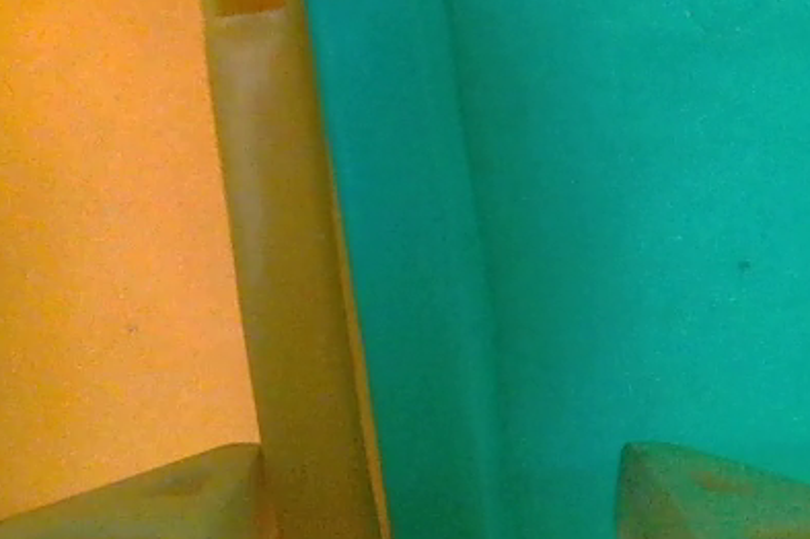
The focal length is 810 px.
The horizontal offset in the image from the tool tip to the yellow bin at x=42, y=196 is 2.9 in to the left.
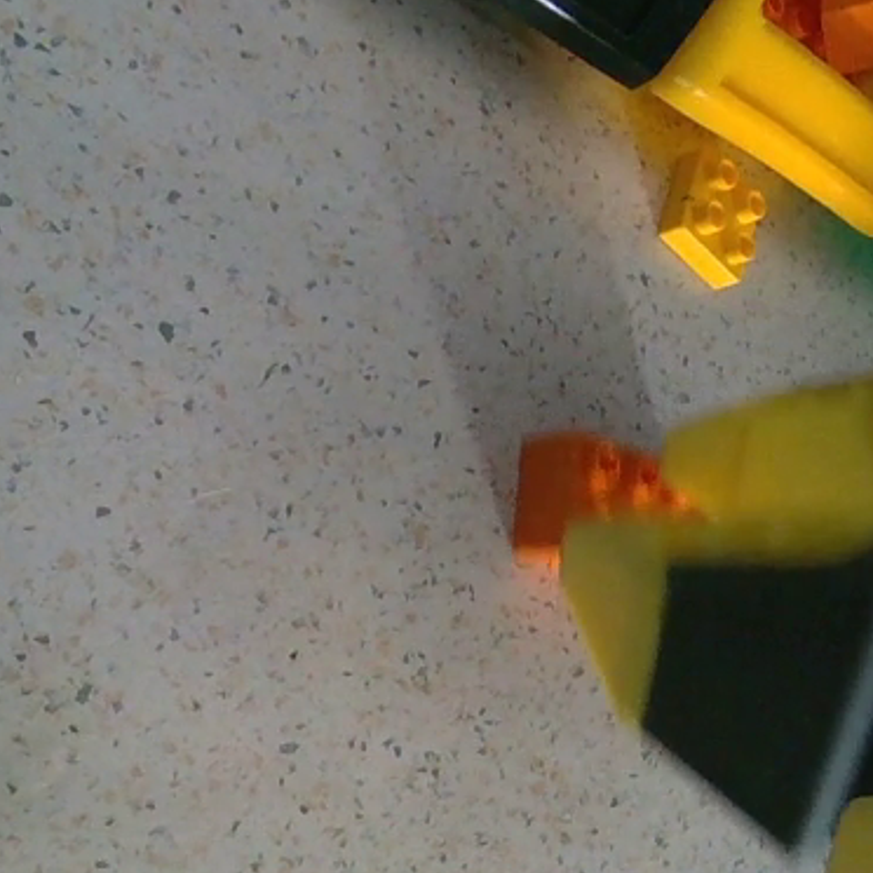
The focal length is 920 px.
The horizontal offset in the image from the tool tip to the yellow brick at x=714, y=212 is 4.0 in to the right.
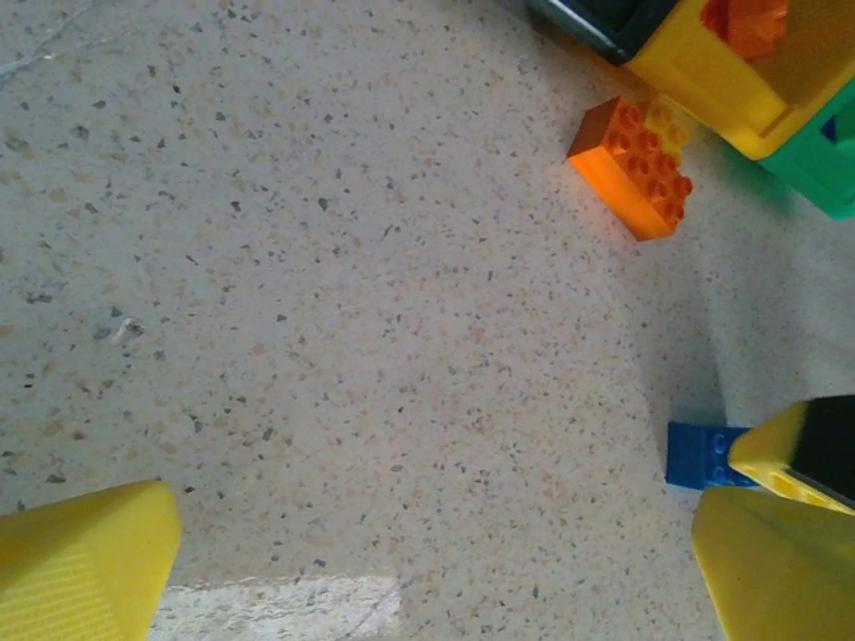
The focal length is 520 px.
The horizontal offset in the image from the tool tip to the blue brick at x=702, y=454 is 5.3 in to the right.
